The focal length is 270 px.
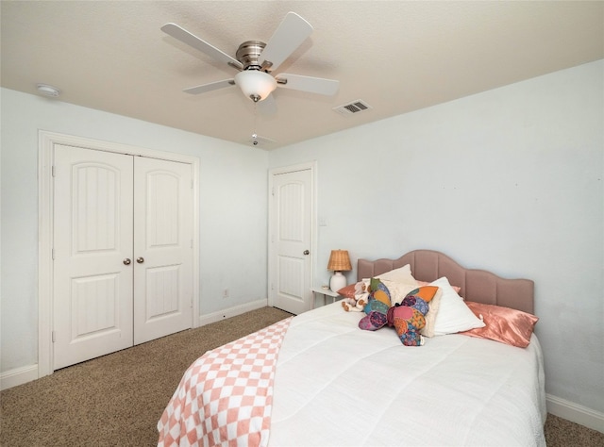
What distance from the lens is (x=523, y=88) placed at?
80.9 inches

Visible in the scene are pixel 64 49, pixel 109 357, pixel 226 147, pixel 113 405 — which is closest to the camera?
pixel 64 49

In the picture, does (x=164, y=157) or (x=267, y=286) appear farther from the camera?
(x=267, y=286)

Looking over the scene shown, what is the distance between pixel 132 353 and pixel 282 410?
2.42m

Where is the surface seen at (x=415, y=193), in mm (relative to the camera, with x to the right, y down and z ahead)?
(1109, -290, 2652)

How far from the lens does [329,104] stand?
8.11 feet

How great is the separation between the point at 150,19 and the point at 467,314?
2.62 m

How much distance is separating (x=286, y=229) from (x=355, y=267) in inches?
48.5

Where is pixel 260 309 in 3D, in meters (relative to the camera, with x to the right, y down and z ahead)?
(-0.61, 1.28, 4.03)

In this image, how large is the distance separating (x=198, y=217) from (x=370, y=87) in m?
2.43

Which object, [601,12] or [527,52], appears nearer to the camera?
[601,12]

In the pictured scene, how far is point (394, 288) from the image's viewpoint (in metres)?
2.19

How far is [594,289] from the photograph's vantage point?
71.2 inches

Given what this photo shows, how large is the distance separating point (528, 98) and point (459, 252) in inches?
50.3

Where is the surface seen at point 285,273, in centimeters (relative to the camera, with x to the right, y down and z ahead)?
(-24, 74, 396)

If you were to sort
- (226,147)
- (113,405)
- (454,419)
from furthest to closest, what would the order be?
(226,147), (113,405), (454,419)

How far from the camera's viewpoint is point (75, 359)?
2549 millimetres

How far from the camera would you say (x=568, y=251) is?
1893mm

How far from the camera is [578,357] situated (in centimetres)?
188

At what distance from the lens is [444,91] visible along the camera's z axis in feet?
7.32

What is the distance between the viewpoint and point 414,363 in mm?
1433

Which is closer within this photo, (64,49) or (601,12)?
(601,12)

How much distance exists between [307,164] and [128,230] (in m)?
2.21
